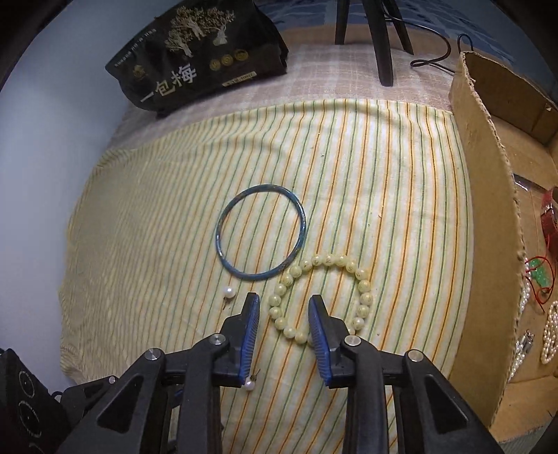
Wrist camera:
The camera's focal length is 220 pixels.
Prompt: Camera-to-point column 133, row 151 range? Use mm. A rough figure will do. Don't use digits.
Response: two hundred fifty-four millimetres

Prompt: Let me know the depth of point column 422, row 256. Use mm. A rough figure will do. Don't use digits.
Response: one hundred ten millimetres

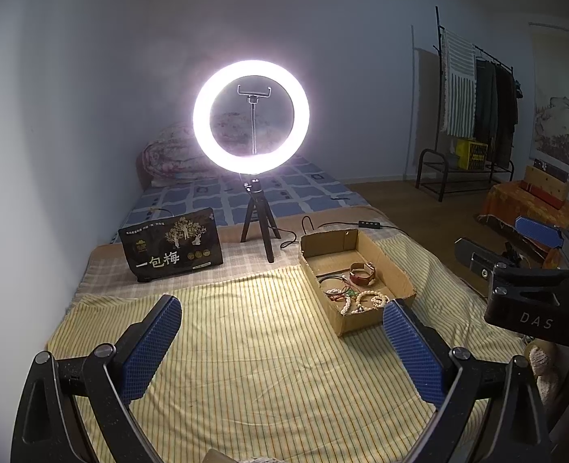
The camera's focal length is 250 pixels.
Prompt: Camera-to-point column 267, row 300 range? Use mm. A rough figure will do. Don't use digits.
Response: five hundred three millimetres

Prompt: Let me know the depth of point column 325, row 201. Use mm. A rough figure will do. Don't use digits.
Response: nine hundred ninety-five millimetres

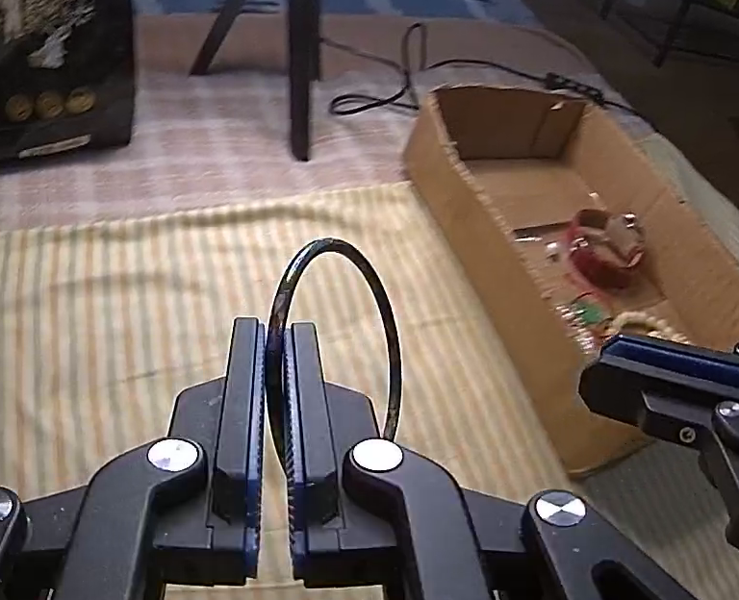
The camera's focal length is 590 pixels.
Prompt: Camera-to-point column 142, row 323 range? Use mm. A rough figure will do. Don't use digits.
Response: two hundred eighty-seven millimetres

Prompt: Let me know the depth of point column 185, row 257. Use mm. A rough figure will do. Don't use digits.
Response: three hundred nineteen millimetres

